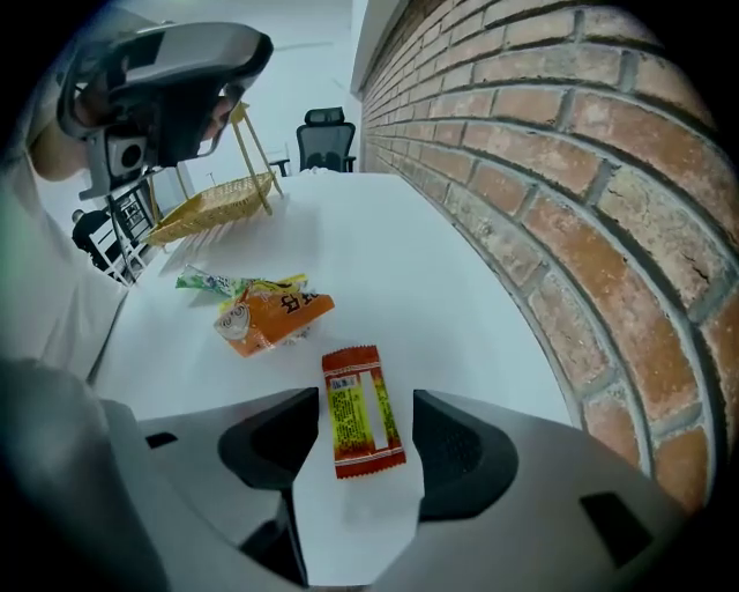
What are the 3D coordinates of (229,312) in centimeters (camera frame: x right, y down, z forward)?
(-8.6, 0.3, 9.3)

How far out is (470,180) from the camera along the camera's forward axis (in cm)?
22.4

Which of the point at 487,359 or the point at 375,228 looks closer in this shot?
the point at 487,359

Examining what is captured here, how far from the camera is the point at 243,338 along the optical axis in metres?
0.097

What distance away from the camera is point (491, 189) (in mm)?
188

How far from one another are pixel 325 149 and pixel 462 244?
1646 mm

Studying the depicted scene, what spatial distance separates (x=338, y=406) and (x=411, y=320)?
95 millimetres

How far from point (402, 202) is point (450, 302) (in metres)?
0.285

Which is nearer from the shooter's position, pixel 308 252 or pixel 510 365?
pixel 510 365

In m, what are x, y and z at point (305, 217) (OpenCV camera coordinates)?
(-0.108, -0.157, 0.277)

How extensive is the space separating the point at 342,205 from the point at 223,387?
347 millimetres

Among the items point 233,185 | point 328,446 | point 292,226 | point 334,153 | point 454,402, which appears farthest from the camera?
point 334,153

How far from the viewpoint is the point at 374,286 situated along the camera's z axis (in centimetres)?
18.3

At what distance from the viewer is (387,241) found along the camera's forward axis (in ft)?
0.787

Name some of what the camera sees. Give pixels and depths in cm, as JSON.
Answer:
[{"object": "red sachet", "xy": [361, 414], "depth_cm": 10.8}, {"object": "green packet", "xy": [215, 281], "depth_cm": 14.3}, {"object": "orange packet", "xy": [270, 318], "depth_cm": 10.1}]

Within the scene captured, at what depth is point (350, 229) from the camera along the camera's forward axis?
256 millimetres

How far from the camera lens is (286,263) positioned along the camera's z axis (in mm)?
199

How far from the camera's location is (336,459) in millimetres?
89
